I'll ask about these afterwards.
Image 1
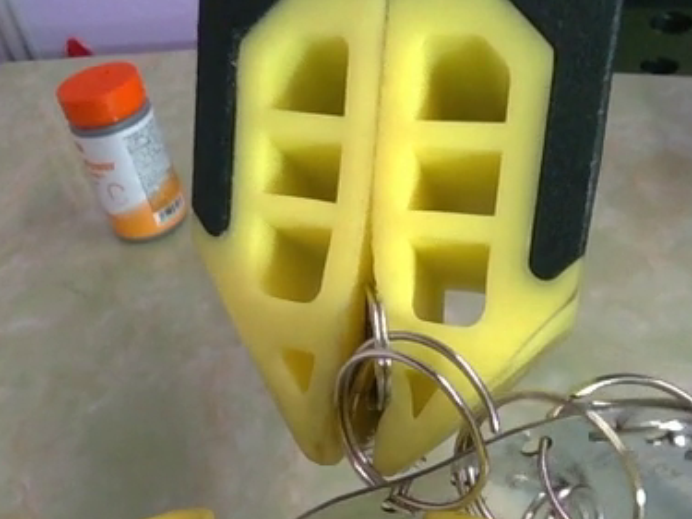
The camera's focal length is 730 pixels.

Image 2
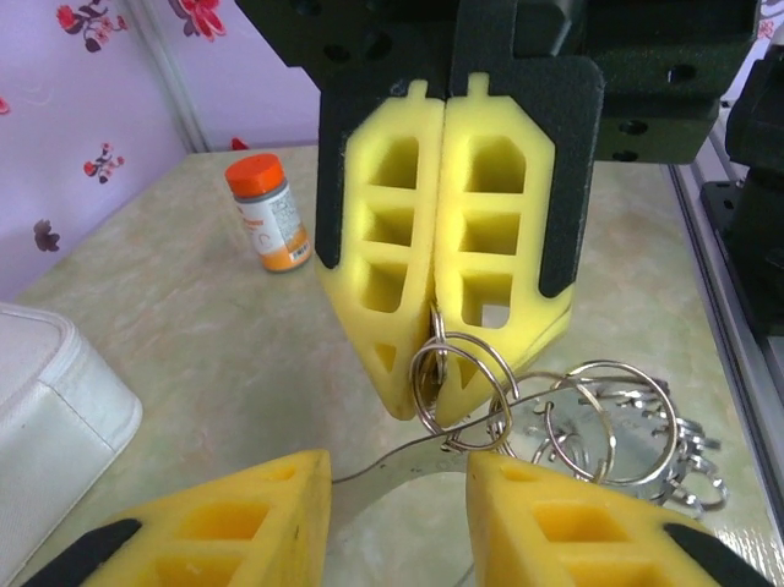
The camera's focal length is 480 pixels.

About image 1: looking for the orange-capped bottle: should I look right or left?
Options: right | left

left

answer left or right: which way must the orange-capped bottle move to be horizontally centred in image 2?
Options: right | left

right

